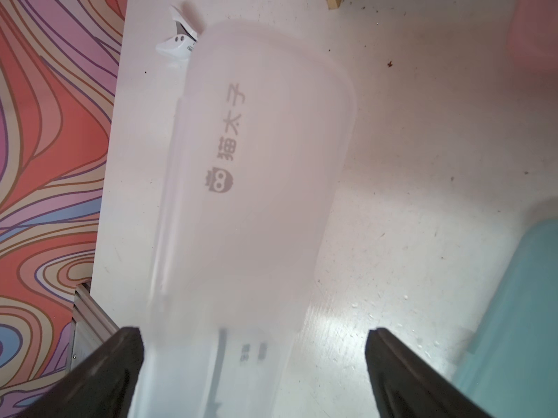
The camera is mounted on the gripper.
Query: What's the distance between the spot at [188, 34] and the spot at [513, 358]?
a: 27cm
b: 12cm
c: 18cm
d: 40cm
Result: d
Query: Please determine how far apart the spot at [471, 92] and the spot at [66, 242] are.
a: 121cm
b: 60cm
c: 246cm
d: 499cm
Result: b
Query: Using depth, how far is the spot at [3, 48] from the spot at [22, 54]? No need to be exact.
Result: 2cm
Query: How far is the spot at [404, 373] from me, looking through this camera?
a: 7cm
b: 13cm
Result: a
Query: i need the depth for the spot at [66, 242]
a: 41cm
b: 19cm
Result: a
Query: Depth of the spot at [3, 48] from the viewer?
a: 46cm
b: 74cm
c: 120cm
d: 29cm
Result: d
